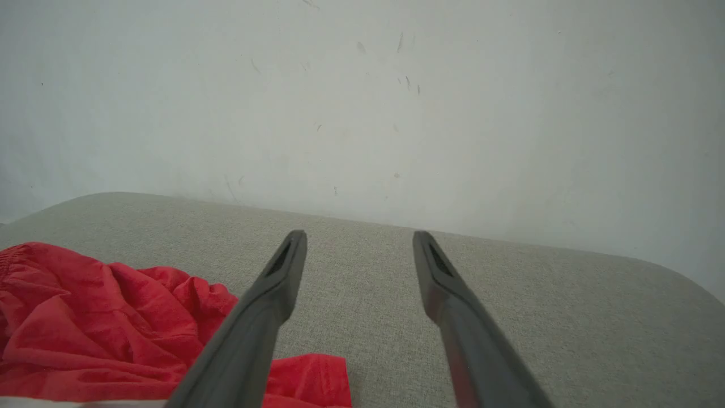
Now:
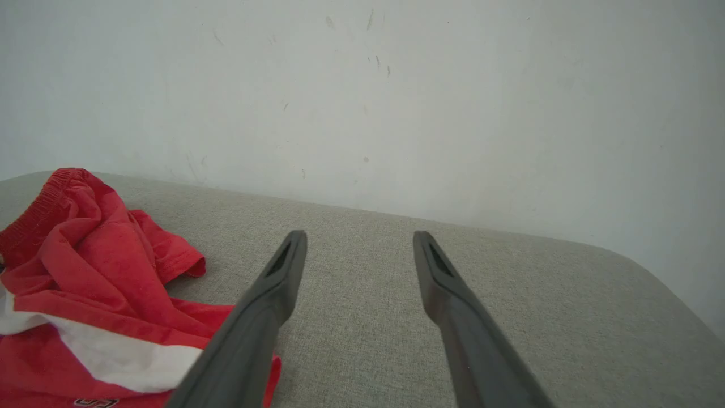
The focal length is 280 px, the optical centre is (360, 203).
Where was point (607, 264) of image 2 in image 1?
[655, 280]
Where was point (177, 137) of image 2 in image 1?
[216, 159]
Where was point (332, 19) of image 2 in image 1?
[362, 44]
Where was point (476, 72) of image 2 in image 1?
[506, 87]
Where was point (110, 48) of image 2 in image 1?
[157, 79]
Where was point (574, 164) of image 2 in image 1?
[613, 175]
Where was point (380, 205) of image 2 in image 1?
[411, 220]
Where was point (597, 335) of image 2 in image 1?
[650, 355]
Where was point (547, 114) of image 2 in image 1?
[582, 126]
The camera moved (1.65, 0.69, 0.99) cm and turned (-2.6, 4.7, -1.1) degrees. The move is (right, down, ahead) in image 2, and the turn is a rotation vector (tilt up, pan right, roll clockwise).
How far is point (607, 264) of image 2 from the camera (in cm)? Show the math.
Same point in image 1: (655, 280)
Lens distortion: too large to triangulate
Depth by eye: about 36.7 cm
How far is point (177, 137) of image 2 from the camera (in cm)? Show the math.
Same point in image 1: (216, 159)
Lens distortion: small
Without the rotation = (216, 159) rotated by (2.6, -4.7, 1.1) degrees = (185, 140)
Parallax in x = 185 - 177 = 8 px, too small to triangulate
Depth by eye: about 59.1 cm
